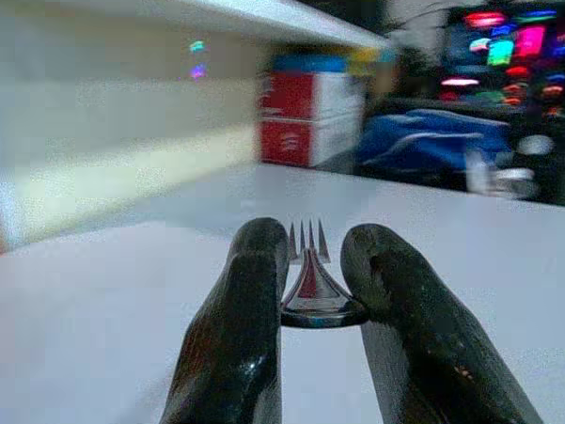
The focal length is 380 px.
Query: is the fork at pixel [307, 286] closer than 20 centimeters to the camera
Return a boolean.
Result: True
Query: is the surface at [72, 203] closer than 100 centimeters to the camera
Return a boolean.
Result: True
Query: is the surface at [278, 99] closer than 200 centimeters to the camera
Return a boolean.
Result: True
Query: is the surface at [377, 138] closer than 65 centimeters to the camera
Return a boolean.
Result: False
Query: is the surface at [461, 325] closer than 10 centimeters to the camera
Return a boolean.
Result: True
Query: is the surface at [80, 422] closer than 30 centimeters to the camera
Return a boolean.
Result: True
